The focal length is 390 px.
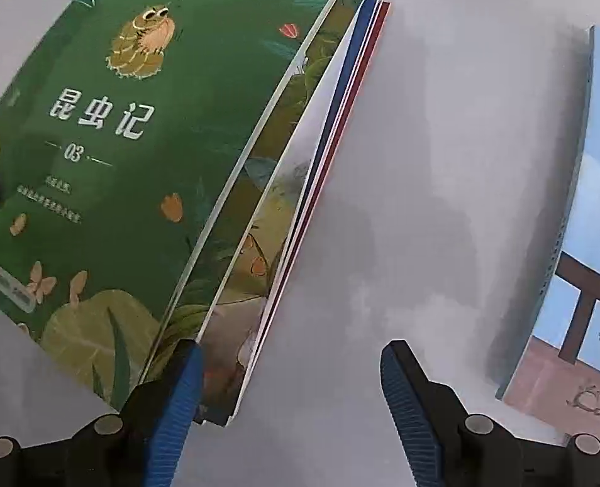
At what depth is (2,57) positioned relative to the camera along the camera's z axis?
24.3 centimetres

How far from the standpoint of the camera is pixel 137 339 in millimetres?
120

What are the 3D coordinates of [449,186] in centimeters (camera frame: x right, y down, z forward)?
(6.3, -2.4, 15.4)

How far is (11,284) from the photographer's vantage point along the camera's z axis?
0.441 ft

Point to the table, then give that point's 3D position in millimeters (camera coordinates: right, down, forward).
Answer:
[441,157], at (62, -37, 158)

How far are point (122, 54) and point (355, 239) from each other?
0.14 meters

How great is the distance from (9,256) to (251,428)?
0.421 feet

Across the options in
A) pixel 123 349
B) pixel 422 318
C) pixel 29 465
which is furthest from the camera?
pixel 422 318

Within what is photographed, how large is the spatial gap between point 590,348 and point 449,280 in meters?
0.07

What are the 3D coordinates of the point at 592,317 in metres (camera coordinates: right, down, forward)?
(0.113, 0.028, 0.116)

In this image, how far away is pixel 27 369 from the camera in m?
0.16

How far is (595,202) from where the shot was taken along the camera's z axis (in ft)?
0.42

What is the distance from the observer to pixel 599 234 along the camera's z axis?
0.406ft

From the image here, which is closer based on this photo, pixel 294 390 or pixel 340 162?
pixel 294 390

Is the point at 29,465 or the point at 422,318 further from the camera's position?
the point at 422,318

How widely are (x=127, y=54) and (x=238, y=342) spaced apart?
14.1cm

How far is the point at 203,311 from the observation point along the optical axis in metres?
0.12

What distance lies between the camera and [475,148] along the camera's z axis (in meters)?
0.16
